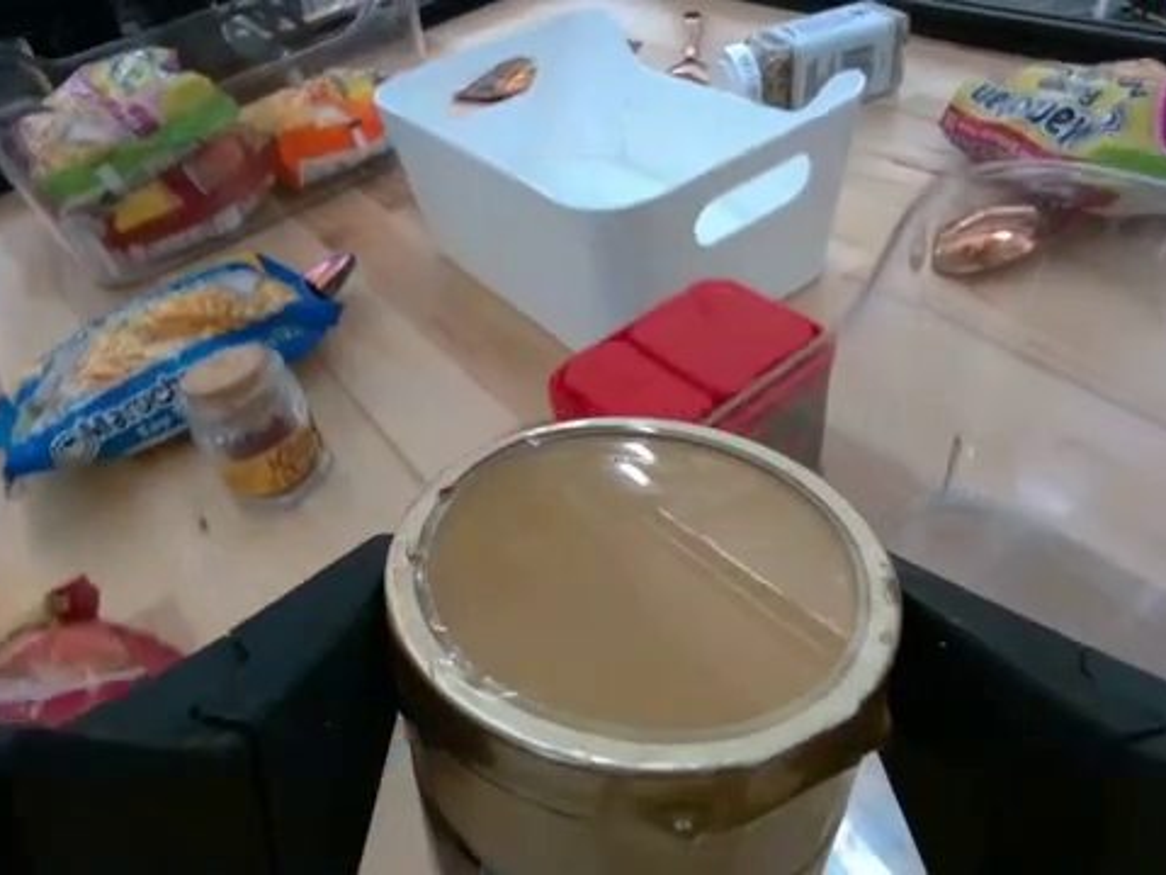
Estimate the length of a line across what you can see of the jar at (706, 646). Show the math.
Physical size ≈ 5.1 cm
Opposite edges: (397, 646), (895, 646)
Size in pixels = 895 − 397 = 498 px
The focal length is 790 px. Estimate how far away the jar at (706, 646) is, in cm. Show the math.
Distance from the camera = focal length × physical size ÷ size in pixels = 790 × 5.1 ÷ 498 = 8.1 cm
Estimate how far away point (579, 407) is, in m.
0.20
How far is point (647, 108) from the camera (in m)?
0.41
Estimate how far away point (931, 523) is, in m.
0.25
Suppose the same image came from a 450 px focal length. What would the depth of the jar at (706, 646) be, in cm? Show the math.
Distance from the camera = focal length × physical size ÷ size in pixels = 450 × 5.1 ÷ 498 = 4.6 cm
